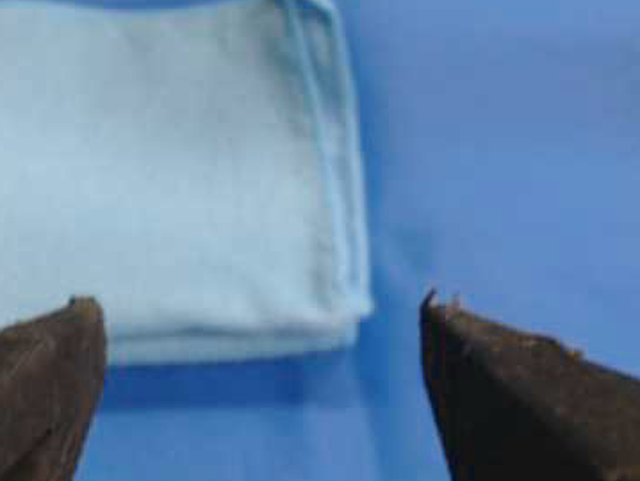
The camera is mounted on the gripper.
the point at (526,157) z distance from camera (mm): 425
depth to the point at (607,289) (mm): 401
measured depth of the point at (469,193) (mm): 416
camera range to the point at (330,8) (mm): 414
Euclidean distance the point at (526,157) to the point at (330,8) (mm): 91
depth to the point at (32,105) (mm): 406
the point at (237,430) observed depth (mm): 369
